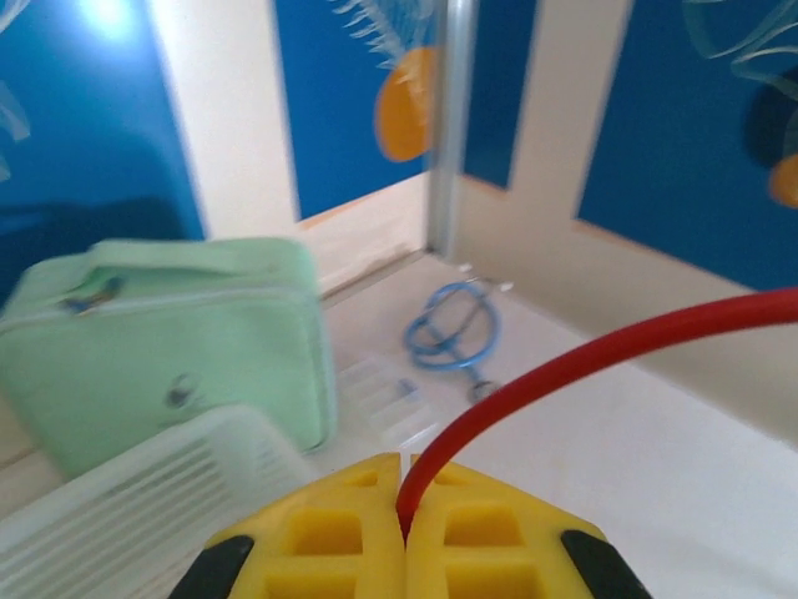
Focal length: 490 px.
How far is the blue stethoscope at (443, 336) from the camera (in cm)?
65.7
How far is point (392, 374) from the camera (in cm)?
60.9
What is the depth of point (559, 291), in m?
0.759
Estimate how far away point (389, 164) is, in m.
0.737
